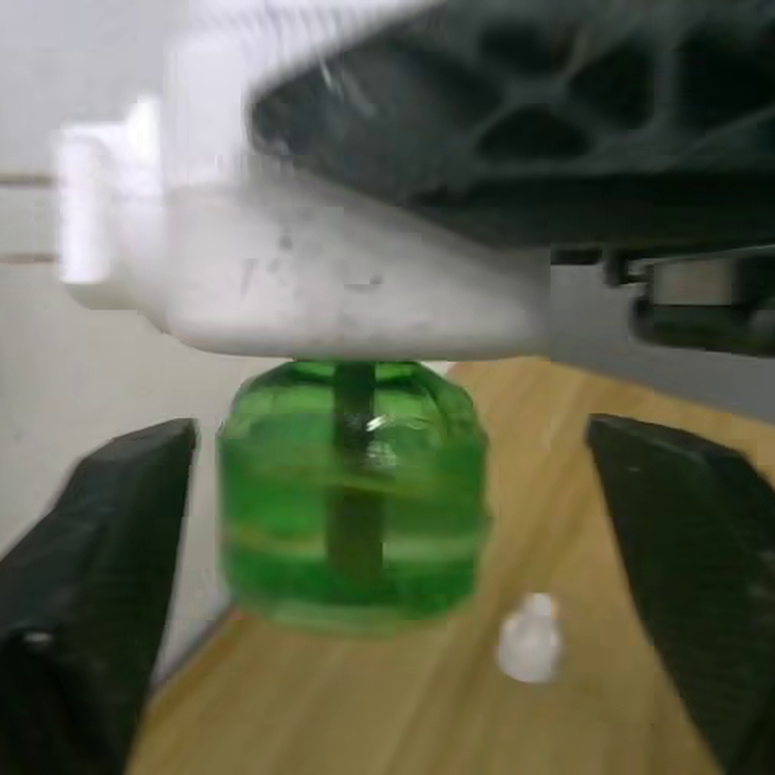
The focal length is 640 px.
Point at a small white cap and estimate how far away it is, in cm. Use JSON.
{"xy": [528, 635], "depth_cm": 31.2}
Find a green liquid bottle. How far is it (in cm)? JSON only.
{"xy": [354, 491], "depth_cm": 8.2}
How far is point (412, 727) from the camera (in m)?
0.290
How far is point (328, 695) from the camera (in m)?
0.303
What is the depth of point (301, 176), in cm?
6.3
